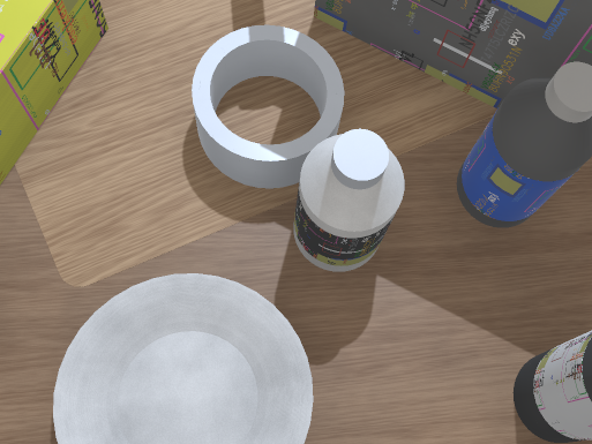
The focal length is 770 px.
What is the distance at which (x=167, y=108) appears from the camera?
21.83 inches

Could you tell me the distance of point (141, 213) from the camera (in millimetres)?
529

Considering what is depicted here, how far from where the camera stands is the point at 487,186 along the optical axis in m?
0.493

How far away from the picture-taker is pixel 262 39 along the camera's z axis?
521 mm

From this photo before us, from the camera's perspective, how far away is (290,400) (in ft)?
1.571

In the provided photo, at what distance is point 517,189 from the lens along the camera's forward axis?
472mm

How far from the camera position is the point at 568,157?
434 millimetres
